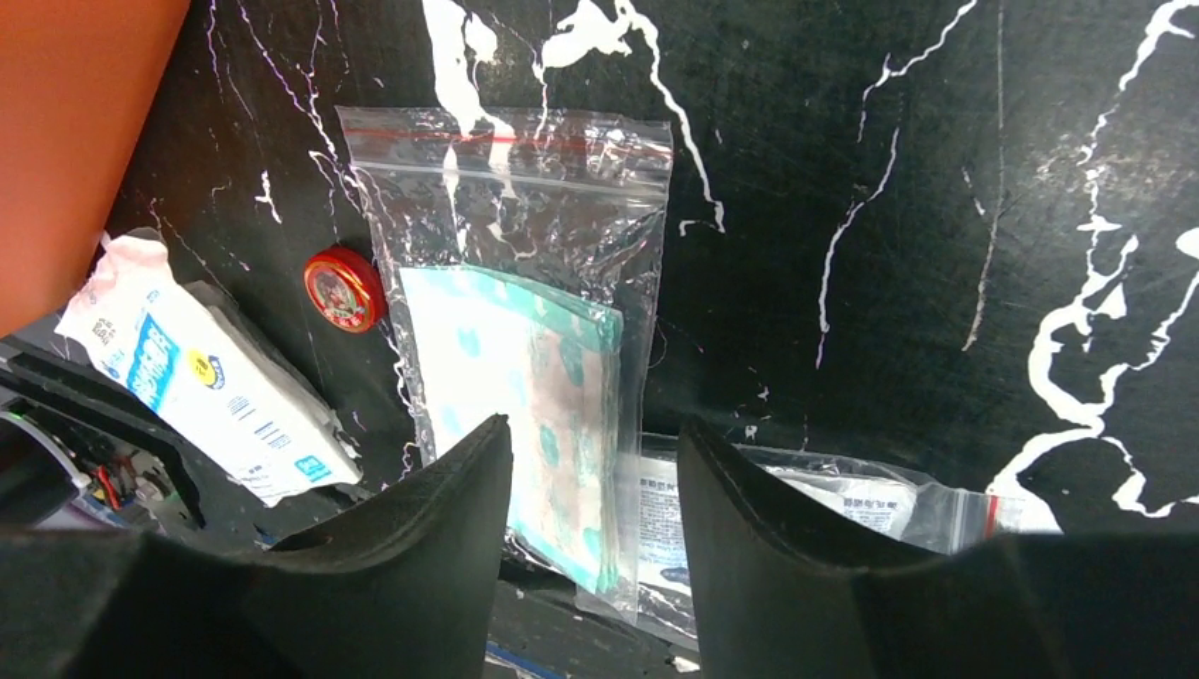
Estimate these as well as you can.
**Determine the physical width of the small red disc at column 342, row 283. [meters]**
0.025 m

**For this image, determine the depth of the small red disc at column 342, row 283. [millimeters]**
176 mm

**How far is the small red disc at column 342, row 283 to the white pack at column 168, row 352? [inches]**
3.5 in

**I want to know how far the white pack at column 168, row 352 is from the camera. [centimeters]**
21.4 cm

